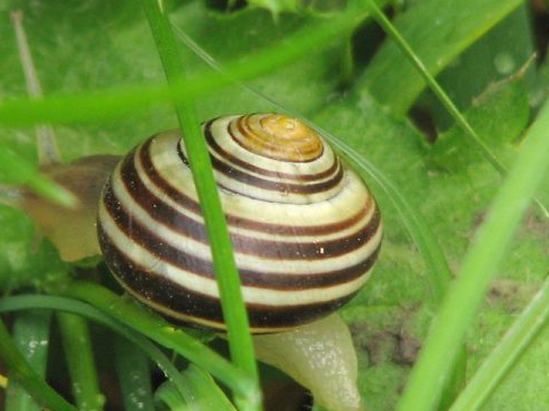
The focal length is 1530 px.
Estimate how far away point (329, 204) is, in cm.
11.5
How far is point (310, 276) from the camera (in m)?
0.11
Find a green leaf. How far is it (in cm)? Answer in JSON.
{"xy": [448, 18], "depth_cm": 12.6}
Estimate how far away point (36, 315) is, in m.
0.12
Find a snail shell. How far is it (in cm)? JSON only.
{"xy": [263, 215], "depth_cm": 11.3}
